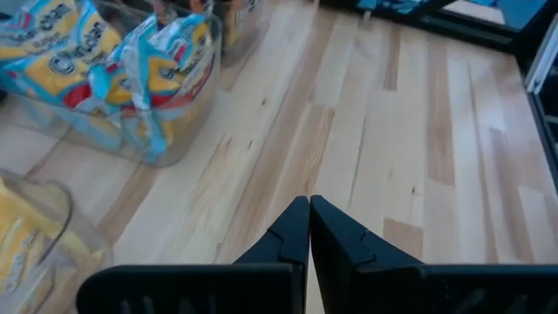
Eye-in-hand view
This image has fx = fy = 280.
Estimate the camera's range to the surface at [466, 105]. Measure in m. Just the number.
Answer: 0.457
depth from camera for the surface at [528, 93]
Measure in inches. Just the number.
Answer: 19.4
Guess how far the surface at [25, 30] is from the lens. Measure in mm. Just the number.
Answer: 320
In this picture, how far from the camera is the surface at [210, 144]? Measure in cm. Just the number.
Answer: 35.9
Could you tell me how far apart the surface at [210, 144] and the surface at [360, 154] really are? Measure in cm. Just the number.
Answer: 19.7
